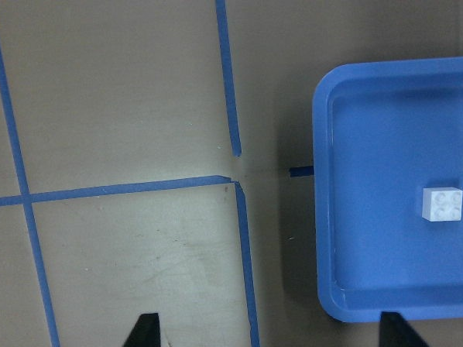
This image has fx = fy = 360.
The shallow blue plastic tray at (x=402, y=125) lies ahead of the gripper tips, along the gripper axis, by 231 millimetres.
Counting only the direction the gripper points, the block at (x=441, y=201) is ahead of the jaw tips by 215 millimetres.
The arm's lateral step to align the jaws with the shallow blue plastic tray at (x=402, y=125) is 153 millimetres to the right.
